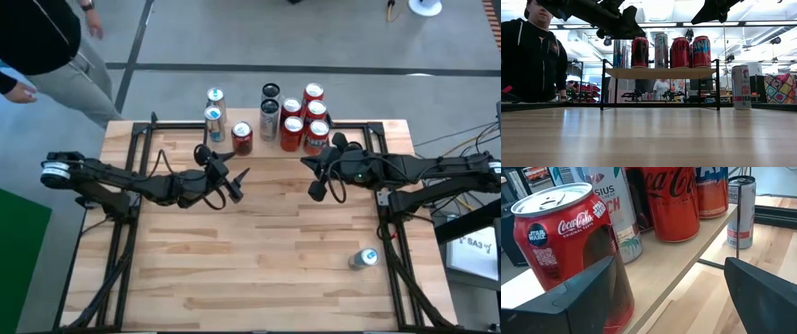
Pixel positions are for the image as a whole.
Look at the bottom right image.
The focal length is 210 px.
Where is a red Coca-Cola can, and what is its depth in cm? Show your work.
Location: (569, 251)
Edges: (536, 277), (618, 249)
Size in the image = √((618 − 536)² + (277 − 249)²) = 87 px
True size ≈ 5.9 cm
Distance from the camera = focal length × true size / size in the image = 210 × 5.9 / 87 = 14.2 cm
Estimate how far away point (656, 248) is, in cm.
28.4
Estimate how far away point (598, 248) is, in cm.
14.3
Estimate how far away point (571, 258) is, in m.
0.132
